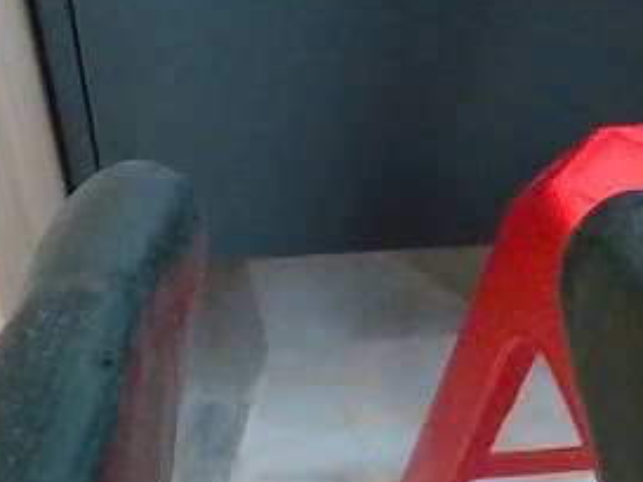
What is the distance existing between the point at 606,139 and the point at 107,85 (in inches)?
11.24

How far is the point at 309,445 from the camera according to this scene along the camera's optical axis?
825mm

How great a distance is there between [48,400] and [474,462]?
510mm

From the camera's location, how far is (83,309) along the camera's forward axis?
2.82 inches

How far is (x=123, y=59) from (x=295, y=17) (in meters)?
0.10

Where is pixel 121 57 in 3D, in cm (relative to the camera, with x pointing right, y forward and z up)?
(-11.5, 54.4, 10.5)

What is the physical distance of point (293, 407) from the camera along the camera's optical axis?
0.85 metres

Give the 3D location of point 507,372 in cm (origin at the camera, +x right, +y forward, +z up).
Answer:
(9.0, 47.7, -6.4)

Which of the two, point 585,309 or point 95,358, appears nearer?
point 95,358

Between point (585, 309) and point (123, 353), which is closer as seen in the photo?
point (123, 353)

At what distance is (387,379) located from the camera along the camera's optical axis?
876 mm

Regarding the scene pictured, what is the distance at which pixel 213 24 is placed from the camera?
1.755 ft

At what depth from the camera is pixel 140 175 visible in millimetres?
98

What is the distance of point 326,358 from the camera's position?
89.1 centimetres

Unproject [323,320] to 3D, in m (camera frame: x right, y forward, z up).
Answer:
(0.000, 0.923, -0.076)

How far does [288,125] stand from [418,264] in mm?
415

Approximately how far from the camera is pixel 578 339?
0.11m

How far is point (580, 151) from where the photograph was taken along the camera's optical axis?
435mm

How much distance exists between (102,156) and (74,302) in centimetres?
53.6

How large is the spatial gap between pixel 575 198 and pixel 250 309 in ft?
1.84
